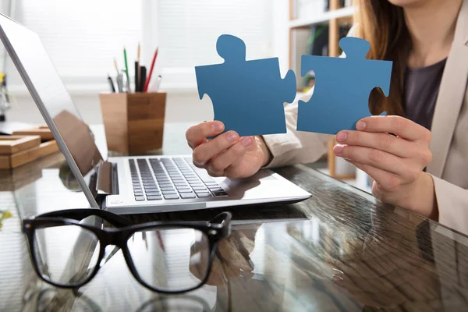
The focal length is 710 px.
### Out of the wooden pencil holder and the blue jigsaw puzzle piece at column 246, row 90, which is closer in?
The nearer one is the blue jigsaw puzzle piece.

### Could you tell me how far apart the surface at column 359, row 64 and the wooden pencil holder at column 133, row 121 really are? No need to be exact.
Roughly 2 feet.

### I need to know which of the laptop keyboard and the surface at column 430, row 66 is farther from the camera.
That would be the surface at column 430, row 66.

